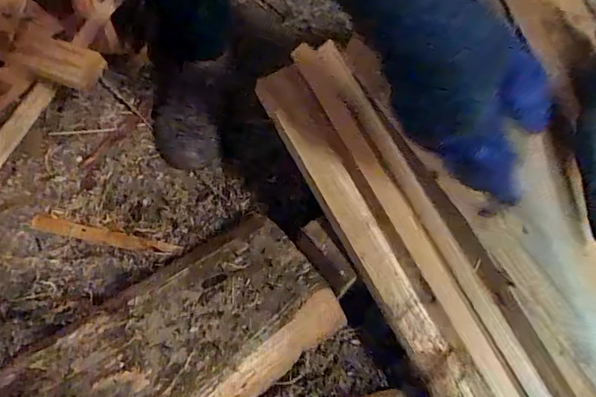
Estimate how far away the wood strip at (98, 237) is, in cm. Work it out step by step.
Edge pixels: (31, 220), (179, 252)
True span ≈ 17.5 cm
Span in pixels = √((179 − 31)² + (252 − 220)²) = 151 px
Focal length ≈ 430 px
Depth = focal length × true span ÷ span in pixels = 430 × 17.5 ÷ 151 = 49.8 cm
